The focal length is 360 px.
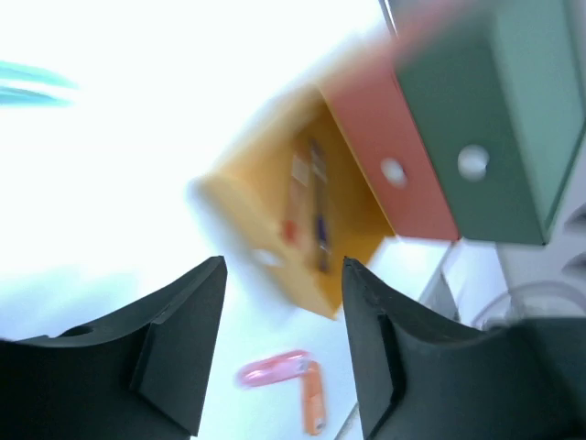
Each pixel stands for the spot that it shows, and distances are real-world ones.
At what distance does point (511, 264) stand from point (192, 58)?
756mm

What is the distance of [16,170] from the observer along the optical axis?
0.255 m

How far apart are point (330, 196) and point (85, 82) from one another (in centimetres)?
28.0

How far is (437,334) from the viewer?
0.070 m

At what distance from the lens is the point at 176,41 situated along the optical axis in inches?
13.06

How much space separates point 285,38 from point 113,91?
0.689ft

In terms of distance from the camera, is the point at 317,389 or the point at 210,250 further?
the point at 317,389

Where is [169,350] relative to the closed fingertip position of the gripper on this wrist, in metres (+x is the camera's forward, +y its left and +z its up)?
(-0.052, 0.028, -0.017)

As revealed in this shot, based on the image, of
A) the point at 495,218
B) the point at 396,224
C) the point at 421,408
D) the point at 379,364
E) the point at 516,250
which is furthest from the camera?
the point at 516,250

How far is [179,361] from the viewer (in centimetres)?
10.6

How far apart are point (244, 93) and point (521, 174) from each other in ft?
0.886

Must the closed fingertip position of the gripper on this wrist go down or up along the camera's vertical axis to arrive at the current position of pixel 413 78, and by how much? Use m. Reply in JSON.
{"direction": "up", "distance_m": 0.130}

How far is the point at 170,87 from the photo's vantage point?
12.90 inches

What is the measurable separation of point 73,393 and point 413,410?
63 mm

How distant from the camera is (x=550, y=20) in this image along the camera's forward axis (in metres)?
0.328

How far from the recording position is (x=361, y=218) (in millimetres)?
481

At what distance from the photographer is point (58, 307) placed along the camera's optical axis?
0.882ft

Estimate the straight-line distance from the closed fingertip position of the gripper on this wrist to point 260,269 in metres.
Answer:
0.241

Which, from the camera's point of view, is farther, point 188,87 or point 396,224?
point 396,224

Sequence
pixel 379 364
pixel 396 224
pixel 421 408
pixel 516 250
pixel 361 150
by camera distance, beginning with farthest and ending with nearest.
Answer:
pixel 516 250 > pixel 396 224 > pixel 361 150 > pixel 379 364 > pixel 421 408

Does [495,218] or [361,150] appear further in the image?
[361,150]

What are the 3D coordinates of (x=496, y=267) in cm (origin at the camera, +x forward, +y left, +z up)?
(75.3, -42.3, -9.9)

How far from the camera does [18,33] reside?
25.8 centimetres

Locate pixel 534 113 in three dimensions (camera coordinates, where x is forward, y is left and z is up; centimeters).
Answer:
(29.3, -19.6, 8.8)

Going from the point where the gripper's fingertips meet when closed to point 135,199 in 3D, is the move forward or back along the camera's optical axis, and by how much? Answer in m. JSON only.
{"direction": "forward", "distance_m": 0.157}

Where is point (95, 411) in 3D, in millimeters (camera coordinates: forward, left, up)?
(64, 36, -34)

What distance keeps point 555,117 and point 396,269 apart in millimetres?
282
